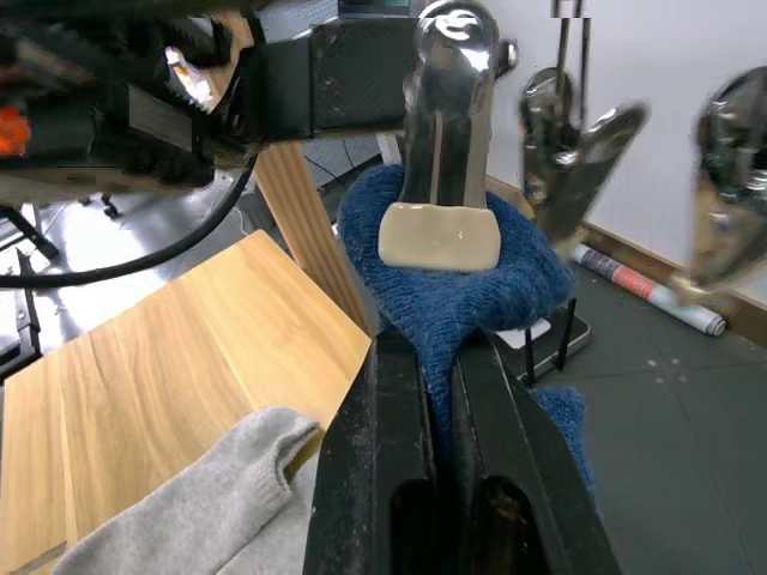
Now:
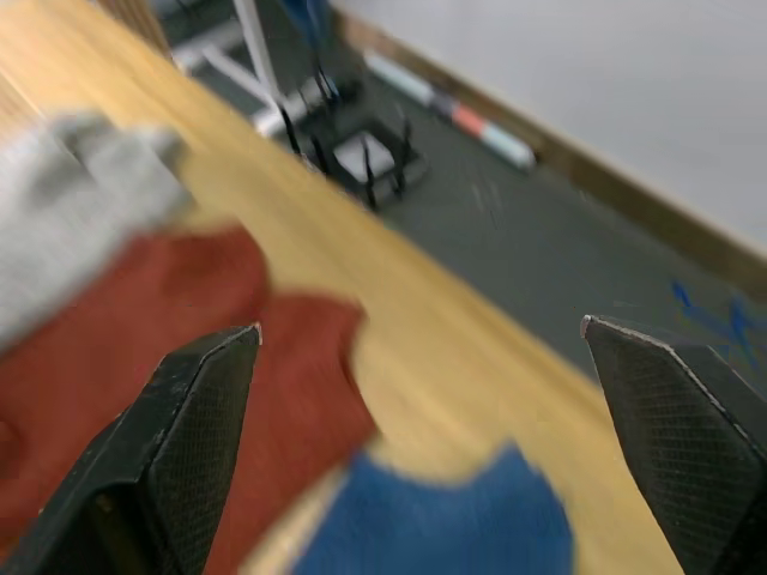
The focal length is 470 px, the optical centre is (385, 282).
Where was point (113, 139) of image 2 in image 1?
hidden
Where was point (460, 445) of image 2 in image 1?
out of view
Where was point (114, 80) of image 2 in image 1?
[318, 357]
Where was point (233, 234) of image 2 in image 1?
out of view
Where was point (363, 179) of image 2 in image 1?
[519, 346]
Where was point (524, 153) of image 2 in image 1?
[709, 315]
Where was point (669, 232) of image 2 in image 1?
out of view
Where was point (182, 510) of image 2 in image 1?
on the gripper
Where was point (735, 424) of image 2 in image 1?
on the gripper
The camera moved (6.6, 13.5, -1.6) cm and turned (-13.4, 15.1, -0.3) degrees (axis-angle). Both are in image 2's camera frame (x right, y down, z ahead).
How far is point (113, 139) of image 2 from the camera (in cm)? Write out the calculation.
In image 1: hidden, so can't triangulate
Depth by eye ≈ 31.5 cm
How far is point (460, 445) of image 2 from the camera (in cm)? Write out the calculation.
In image 1: out of view, so can't triangulate
Depth by eye ≈ 20.1 cm
